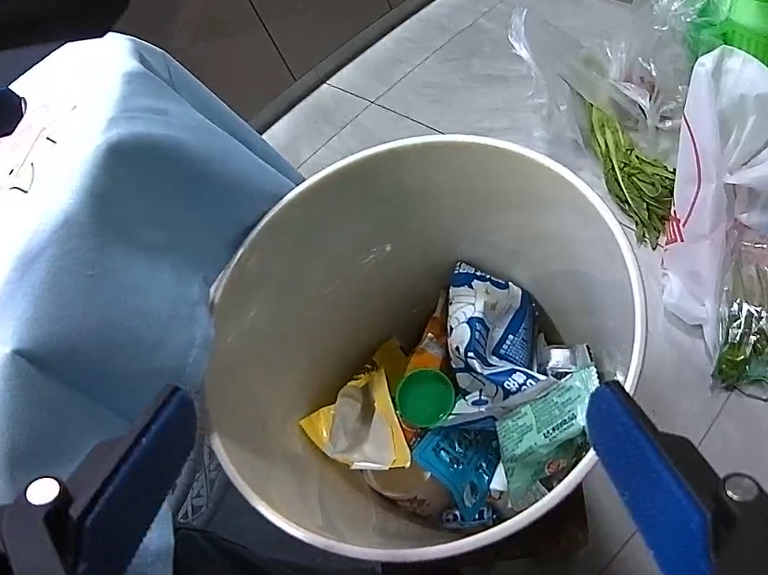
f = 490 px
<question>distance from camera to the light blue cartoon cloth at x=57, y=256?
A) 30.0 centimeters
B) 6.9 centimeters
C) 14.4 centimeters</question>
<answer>C) 14.4 centimeters</answer>
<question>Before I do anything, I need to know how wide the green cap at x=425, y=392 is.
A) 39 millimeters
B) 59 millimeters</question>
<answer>A) 39 millimeters</answer>
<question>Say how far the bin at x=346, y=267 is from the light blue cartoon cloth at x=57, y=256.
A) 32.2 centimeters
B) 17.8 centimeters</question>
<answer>B) 17.8 centimeters</answer>
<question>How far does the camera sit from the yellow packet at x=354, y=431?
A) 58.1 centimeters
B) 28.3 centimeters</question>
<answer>B) 28.3 centimeters</answer>
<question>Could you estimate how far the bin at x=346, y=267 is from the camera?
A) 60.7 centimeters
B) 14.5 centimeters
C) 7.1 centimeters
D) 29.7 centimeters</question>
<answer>D) 29.7 centimeters</answer>
